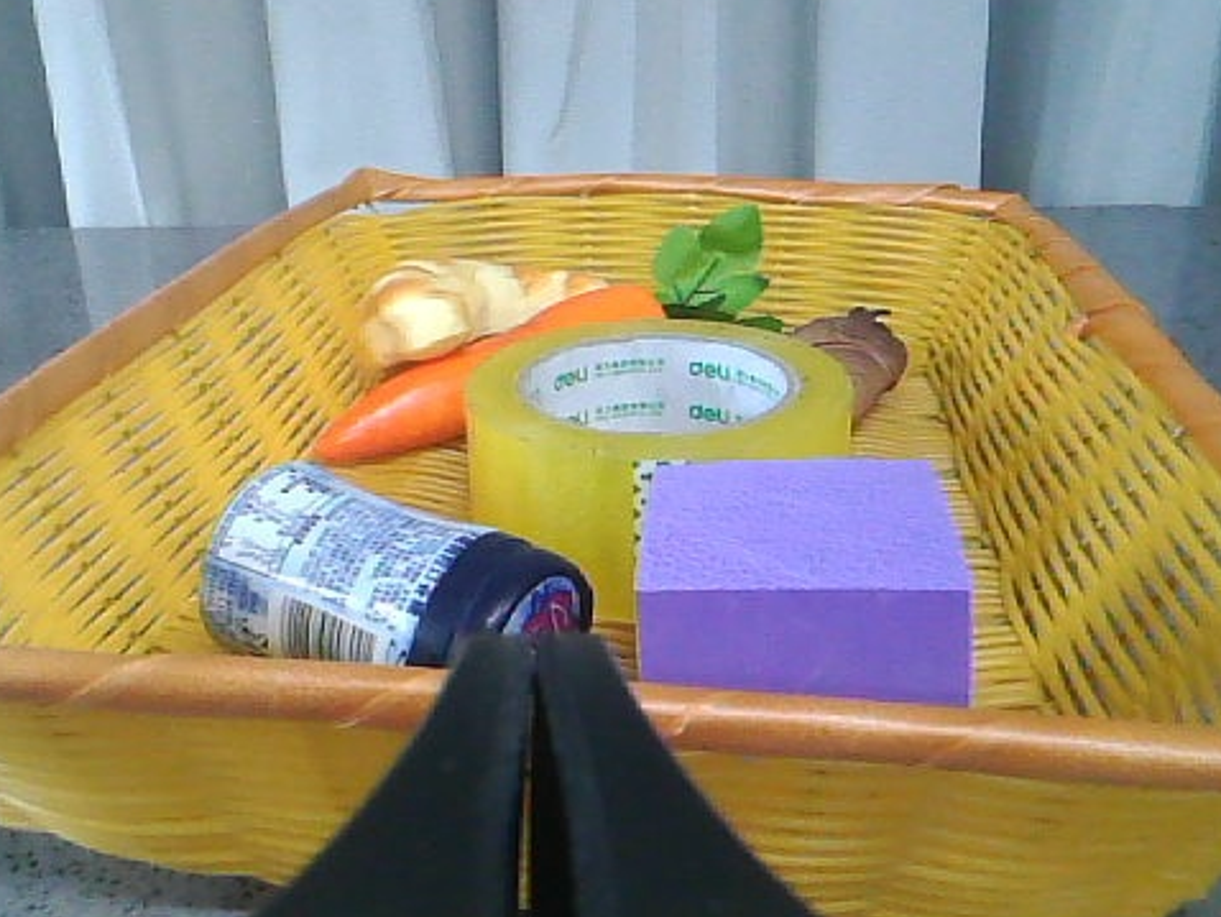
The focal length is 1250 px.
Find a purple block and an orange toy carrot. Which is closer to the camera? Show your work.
Purple block: pixel (808, 573), depth ≈ 22.7 cm
Orange toy carrot: pixel (402, 412), depth ≈ 42.0 cm
Depths: 22.7 < 42.0
Closer: purple block
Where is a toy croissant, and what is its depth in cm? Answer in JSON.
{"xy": [440, 302], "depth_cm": 43.9}
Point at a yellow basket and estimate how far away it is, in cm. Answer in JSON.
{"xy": [31, 501], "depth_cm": 30.3}
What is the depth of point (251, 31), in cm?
74.7
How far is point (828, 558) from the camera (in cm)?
23.1
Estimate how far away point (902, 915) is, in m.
0.229
